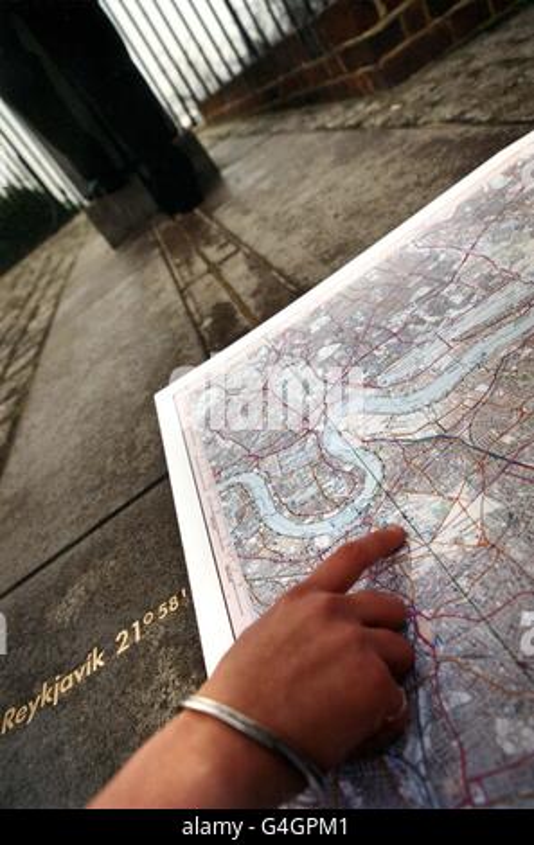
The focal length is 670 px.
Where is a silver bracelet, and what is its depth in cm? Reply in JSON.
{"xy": [259, 738], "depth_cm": 27.1}
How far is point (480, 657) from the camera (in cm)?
30.0
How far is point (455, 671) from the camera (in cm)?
30.1
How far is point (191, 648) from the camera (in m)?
0.39
